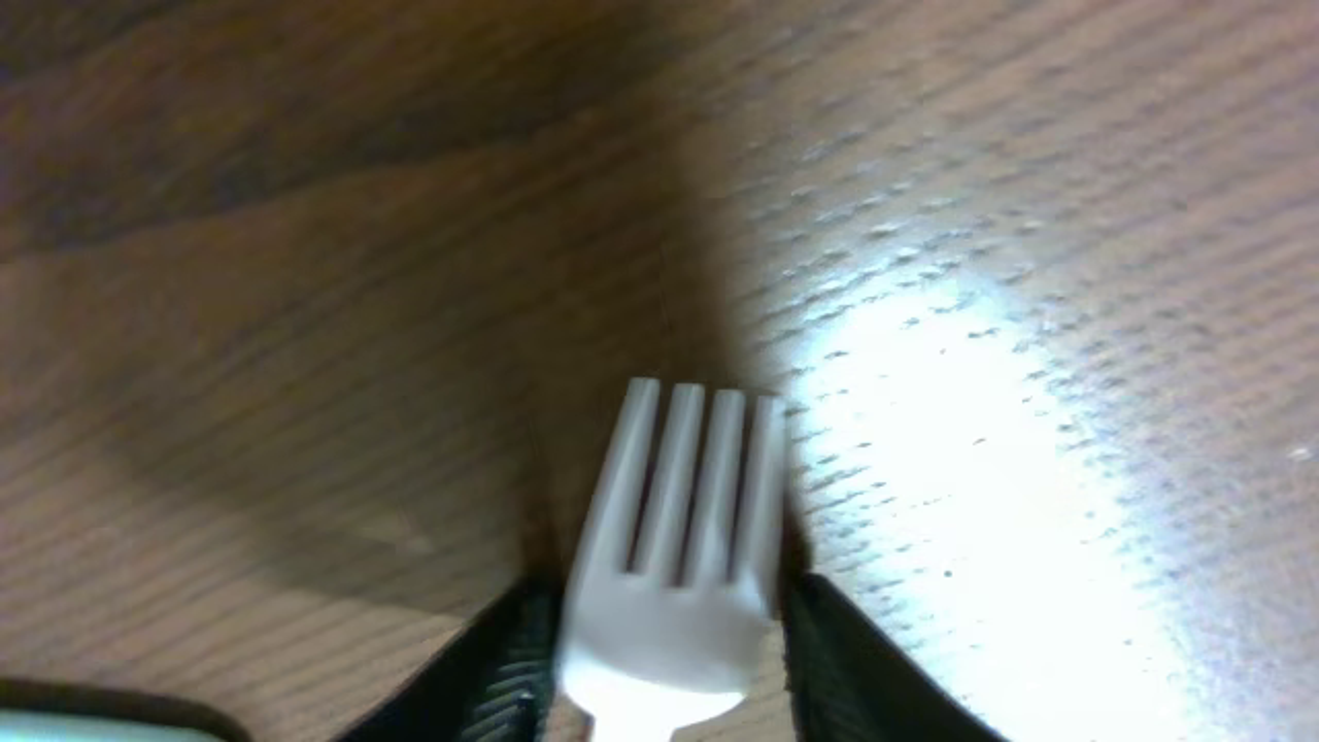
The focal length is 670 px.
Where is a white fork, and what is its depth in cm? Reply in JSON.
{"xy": [662, 635], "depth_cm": 8.3}
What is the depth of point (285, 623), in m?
0.096
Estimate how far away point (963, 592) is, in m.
0.099
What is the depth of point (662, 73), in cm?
6.6
